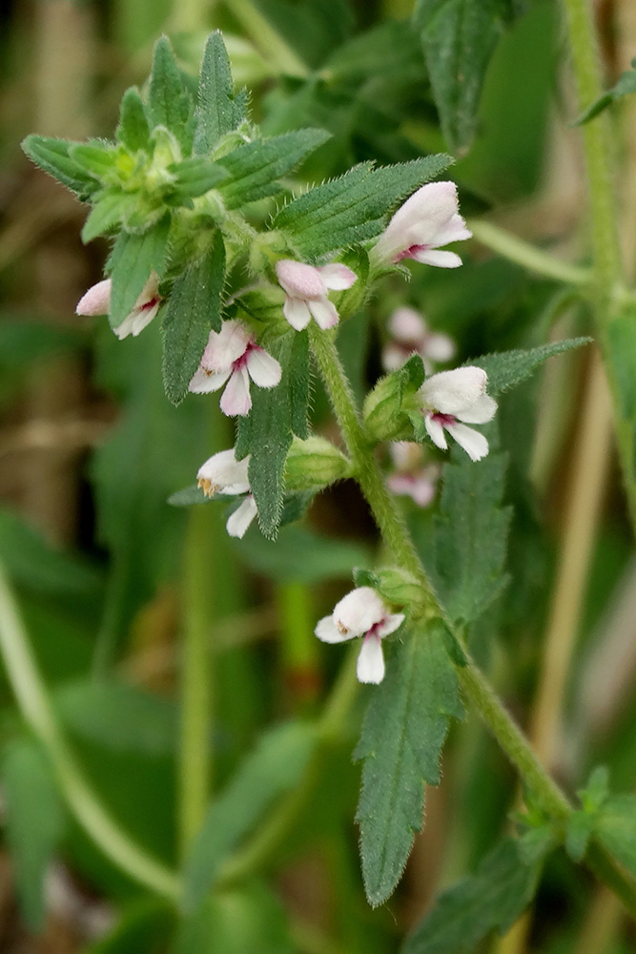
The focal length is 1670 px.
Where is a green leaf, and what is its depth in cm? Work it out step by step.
Location: (403, 754)
Edges: (373, 904), (430, 624)
Size in pixels = √((430 − 373)² + (904 − 624)²) = 286 px
Real size ≈ 2.8 cm
Distance from the camera = focal length × real size / size in pixels = 1670 × 2.8 / 286 = 16.3 cm
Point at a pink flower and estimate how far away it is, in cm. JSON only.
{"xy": [424, 228], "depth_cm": 15.9}
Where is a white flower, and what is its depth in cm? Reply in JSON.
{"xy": [363, 625], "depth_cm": 16.1}
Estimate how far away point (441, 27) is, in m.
0.20
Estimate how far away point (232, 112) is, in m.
0.16
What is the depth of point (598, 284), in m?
0.20
